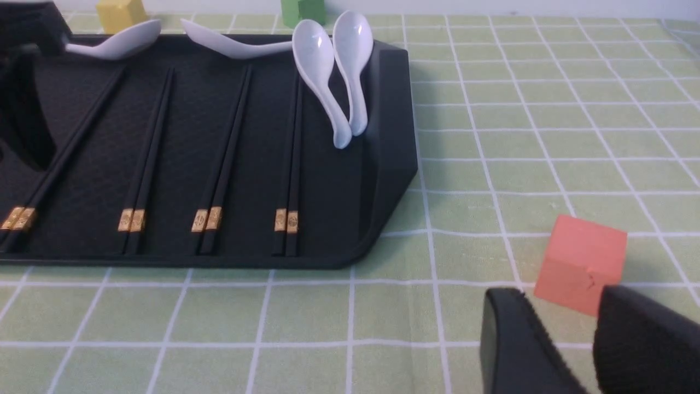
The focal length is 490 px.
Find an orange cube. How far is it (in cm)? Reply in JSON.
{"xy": [579, 263], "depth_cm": 26.7}
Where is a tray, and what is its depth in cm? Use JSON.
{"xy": [383, 164], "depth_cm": 32.8}
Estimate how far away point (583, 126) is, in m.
0.421
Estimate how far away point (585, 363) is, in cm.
25.9
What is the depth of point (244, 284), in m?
0.303
